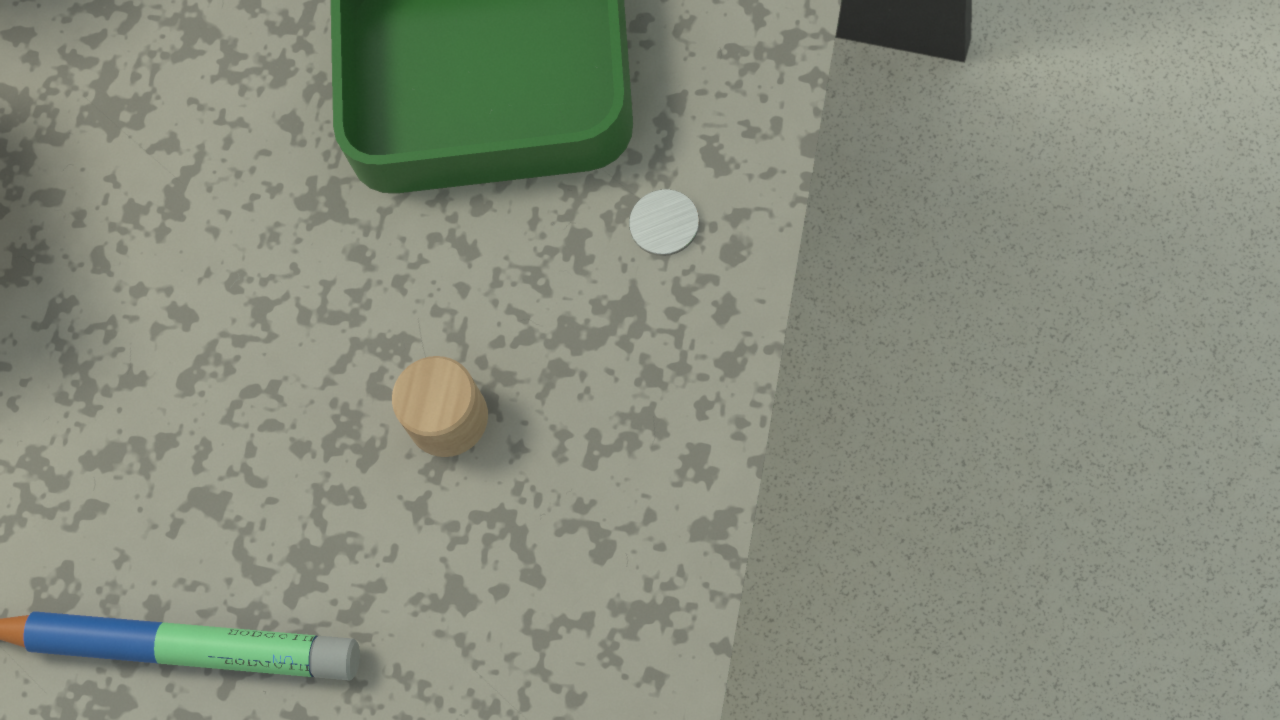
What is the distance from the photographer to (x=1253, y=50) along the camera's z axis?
1.605 meters

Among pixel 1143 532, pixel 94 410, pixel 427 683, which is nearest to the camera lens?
pixel 427 683

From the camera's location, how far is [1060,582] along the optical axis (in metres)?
1.492

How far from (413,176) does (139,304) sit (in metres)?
0.107

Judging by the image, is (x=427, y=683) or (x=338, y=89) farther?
(x=338, y=89)

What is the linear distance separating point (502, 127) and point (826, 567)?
2.521 ft

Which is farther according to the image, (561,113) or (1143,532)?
(1143,532)

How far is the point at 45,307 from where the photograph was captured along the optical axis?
2.631ft

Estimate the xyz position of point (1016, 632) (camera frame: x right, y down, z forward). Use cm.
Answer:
(24.7, 17.8, 148.4)

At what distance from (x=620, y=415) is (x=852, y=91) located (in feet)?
2.995

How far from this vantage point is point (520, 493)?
755mm

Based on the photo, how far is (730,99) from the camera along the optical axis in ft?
2.611

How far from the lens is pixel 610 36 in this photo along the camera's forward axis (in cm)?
78.3

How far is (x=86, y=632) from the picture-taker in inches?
29.28

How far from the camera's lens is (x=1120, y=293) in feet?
5.103

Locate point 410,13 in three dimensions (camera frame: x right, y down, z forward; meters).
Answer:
(-0.083, -0.125, 0.821)

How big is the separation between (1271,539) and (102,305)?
3.027ft
